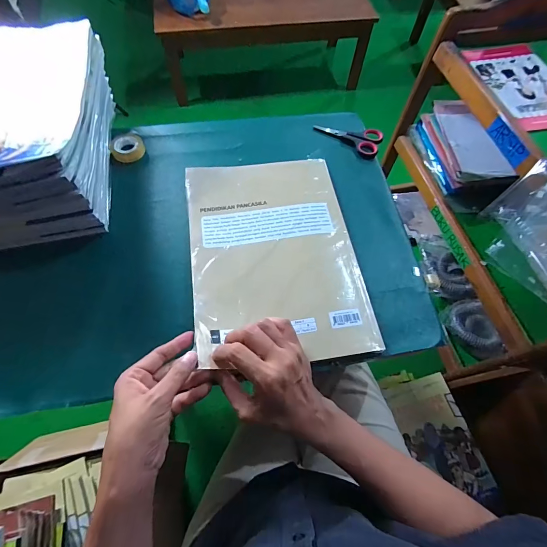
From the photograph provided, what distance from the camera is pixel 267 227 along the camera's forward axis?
0.433m

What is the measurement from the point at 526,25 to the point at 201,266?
100.7 centimetres

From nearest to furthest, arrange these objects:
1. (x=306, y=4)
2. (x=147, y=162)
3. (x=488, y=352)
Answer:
1. (x=147, y=162)
2. (x=488, y=352)
3. (x=306, y=4)

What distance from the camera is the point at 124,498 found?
0.258 metres

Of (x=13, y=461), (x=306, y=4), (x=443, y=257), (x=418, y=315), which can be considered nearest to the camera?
(x=418, y=315)

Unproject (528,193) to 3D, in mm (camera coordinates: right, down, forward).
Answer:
(464, -146, 583)

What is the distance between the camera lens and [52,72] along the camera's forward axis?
0.419 metres

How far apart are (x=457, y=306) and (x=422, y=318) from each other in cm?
74.9

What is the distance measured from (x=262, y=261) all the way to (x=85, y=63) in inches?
14.41

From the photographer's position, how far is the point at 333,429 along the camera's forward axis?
328 millimetres

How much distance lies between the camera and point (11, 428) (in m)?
1.044

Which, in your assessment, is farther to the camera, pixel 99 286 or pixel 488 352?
pixel 488 352

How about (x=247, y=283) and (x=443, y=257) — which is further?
(x=443, y=257)

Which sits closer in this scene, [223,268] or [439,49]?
[223,268]

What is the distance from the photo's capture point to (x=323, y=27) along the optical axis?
1.522m

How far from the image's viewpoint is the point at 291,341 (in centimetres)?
33.4

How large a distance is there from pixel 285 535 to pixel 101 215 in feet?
1.336

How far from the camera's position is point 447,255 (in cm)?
104.1

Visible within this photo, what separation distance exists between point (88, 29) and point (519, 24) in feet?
3.164

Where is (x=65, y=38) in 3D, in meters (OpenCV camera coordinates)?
(-0.292, -0.330, 0.451)

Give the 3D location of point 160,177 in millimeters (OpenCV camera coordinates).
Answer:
(-171, -145, 483)

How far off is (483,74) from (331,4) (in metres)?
1.046

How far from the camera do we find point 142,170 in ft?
1.602
